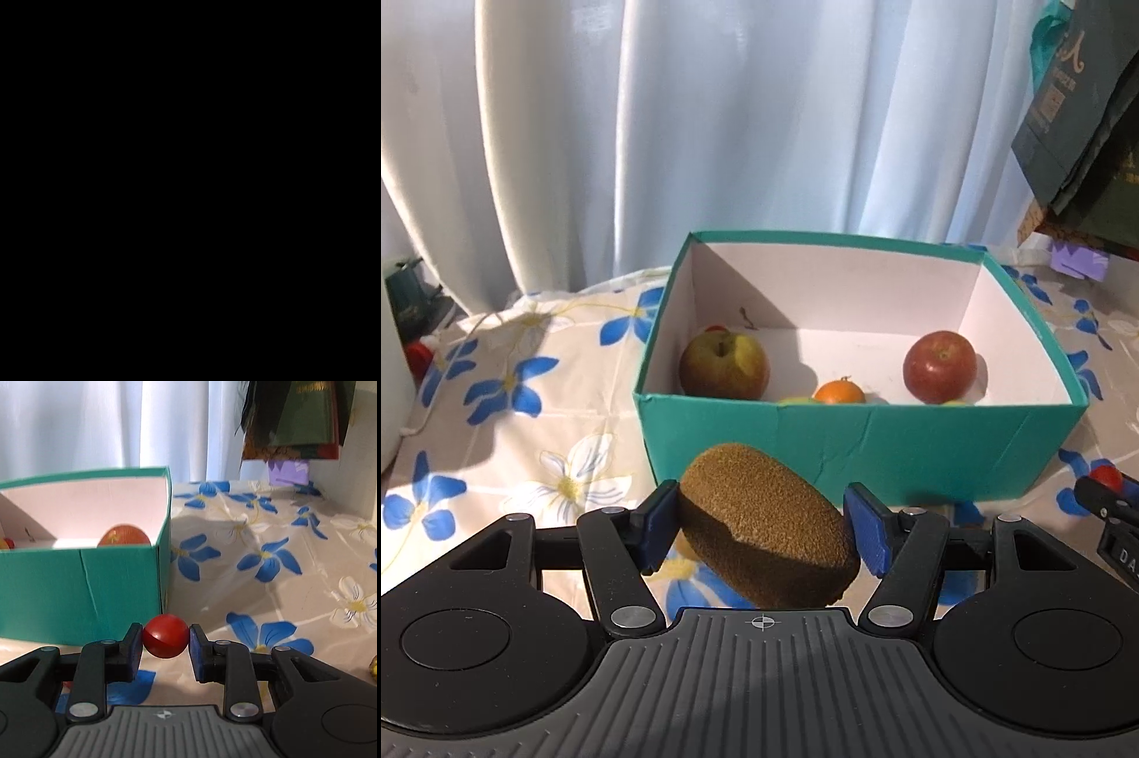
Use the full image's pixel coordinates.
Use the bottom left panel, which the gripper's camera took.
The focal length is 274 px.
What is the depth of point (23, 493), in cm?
36.1
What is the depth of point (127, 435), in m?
0.515
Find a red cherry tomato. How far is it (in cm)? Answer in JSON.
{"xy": [166, 640], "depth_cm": 12.3}
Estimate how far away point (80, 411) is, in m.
0.460
